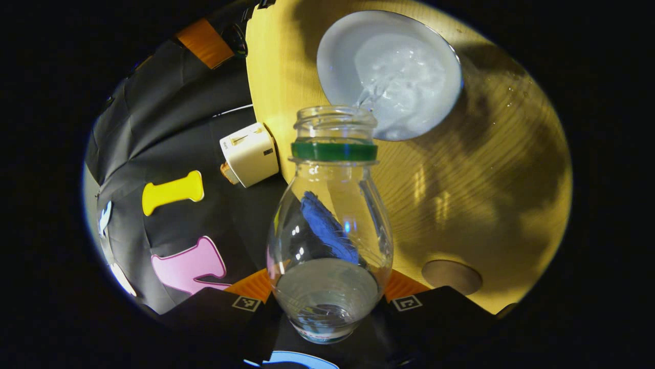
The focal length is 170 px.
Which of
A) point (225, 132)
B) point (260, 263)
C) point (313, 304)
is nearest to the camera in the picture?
point (313, 304)

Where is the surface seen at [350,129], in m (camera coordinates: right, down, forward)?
(0.009, -0.031, 0.074)

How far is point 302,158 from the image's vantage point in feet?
0.249

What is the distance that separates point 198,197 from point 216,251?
0.248m

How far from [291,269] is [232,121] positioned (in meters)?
0.882

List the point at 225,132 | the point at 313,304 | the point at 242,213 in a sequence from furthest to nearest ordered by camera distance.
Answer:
1. the point at 225,132
2. the point at 242,213
3. the point at 313,304

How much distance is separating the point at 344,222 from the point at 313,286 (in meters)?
0.041

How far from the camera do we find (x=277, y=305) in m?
0.067

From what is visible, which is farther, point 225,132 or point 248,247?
point 225,132

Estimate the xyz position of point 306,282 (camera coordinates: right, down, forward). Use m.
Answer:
(-0.012, 0.053, 0.068)

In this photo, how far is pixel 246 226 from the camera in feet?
1.500

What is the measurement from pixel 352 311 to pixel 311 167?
0.289ft

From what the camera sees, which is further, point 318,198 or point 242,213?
point 242,213

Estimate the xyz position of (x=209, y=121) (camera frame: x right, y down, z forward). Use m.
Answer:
(-0.640, -0.395, 0.622)

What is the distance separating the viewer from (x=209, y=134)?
2.023 feet

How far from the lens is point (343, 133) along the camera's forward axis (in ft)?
0.243

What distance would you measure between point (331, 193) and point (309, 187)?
0.011 m

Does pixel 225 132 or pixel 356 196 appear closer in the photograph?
pixel 356 196

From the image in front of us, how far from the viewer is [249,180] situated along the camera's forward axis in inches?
21.27

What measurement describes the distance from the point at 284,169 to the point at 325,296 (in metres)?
0.563

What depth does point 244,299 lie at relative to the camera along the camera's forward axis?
0.198ft

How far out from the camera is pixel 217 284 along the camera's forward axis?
0.293m

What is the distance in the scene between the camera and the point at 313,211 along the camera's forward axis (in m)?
0.073
